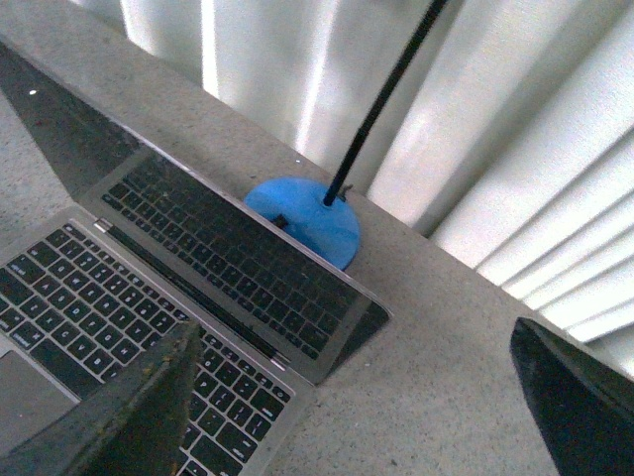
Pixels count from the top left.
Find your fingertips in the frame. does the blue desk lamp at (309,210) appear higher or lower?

higher

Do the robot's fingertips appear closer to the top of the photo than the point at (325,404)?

yes

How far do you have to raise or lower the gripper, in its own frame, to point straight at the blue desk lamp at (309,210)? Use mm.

120 down

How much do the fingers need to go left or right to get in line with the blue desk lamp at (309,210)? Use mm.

18 left

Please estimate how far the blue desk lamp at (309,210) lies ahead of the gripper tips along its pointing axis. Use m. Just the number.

0.322

